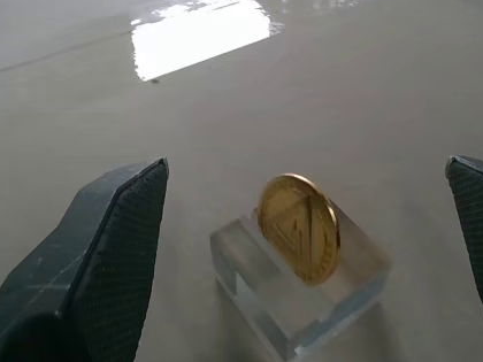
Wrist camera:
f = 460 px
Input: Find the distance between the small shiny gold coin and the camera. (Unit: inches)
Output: 4 inches.
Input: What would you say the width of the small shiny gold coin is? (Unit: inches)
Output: 1 inch.
